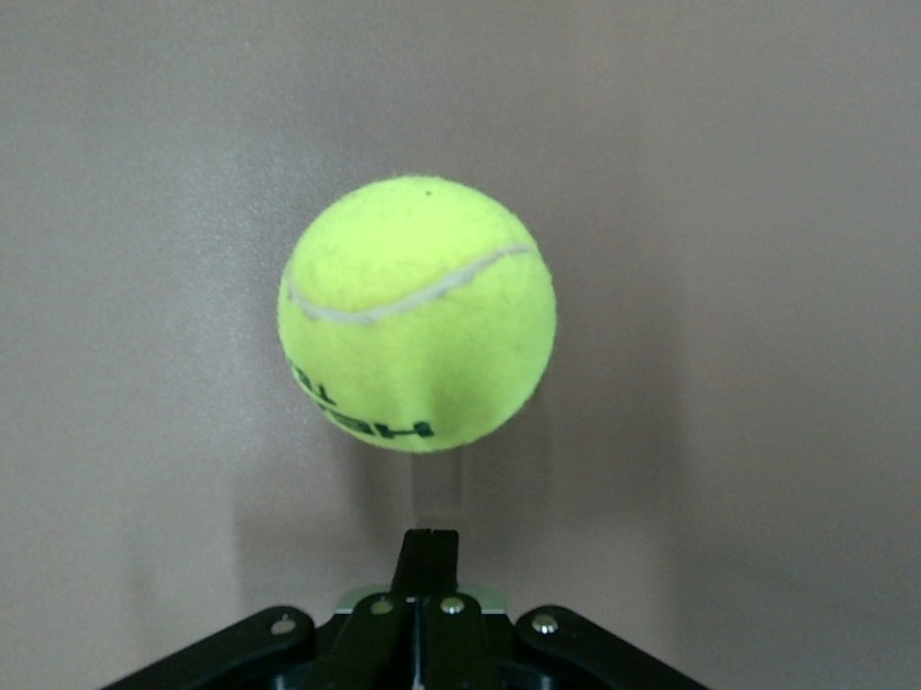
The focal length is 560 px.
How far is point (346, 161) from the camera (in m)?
0.16
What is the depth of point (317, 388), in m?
0.12
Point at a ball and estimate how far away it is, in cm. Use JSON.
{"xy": [418, 302], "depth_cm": 10.4}
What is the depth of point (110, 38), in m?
0.15
